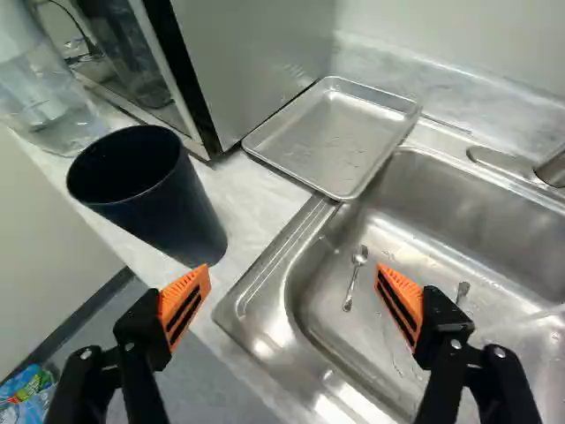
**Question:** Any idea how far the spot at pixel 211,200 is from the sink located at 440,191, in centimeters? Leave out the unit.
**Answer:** 45.3

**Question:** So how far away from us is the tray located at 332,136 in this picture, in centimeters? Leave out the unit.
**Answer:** 42.8

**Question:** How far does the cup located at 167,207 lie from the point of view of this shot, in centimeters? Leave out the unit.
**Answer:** 17.2

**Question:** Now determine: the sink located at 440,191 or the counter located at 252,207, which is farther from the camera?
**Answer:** sink

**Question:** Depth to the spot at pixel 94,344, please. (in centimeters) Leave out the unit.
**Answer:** 100.6

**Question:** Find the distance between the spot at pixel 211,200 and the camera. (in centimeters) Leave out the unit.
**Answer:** 35.0

